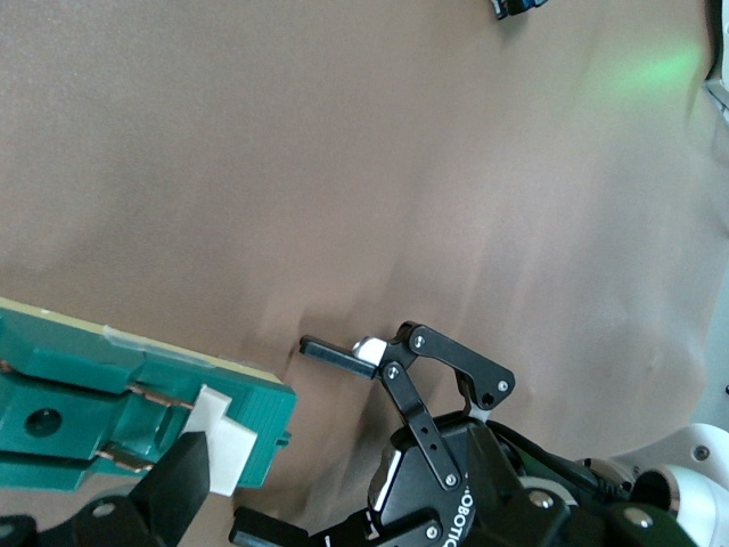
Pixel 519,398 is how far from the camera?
about 33.8 cm
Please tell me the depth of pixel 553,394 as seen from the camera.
about 36.4 cm
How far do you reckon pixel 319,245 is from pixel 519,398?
about 21.3 cm
